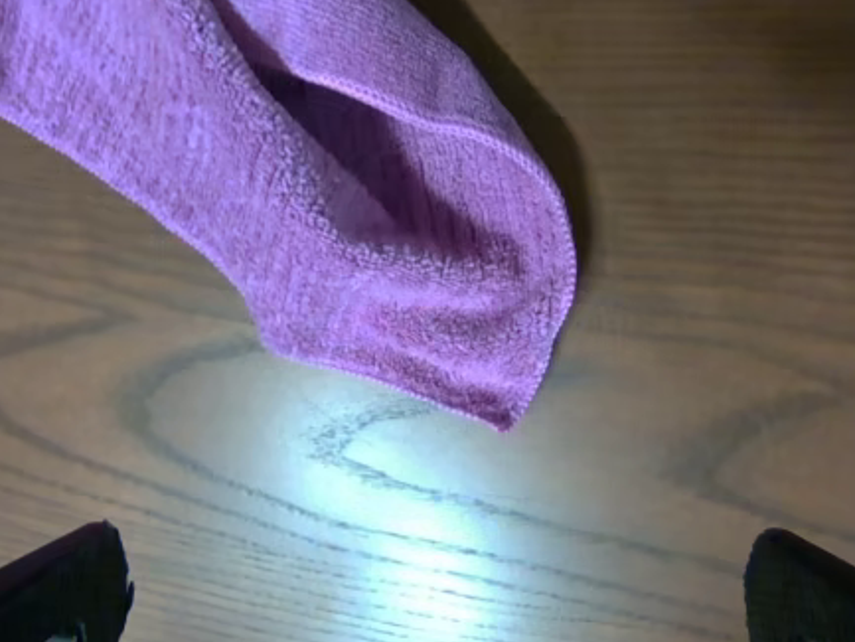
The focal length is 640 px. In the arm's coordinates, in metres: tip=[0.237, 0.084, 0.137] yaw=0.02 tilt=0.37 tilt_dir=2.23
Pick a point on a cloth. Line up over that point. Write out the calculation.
Cloth: at (279, 111)
Where the gripper would land: (519, 388)
Gap right in the image ~ -0.073 m
Gap up in the image ~ 0.092 m
Image right, in the arm's axes = (cos(yaw), sin(yaw)) = (cos(0.02), sin(0.02)) = (1.000, 0.020)
Image up, in the arm's axes = (-sin(yaw), cos(yaw)) = (-0.020, 1.000)
Move = gap right * image right + gap up * image up = -0.073 * (1.000, 0.020) + 0.092 * (-0.020, 1.000) = (-0.075, 0.091) m
New position = tip + move = (0.237, 0.084) + (-0.075, 0.091) = (0.162, 0.175) m
Length of the move = sqrt((-0.075)**2 + 0.091**2) = 0.118 m
Lined up before moving (within 0.02 m)? 0.118 >= 0.02, so no
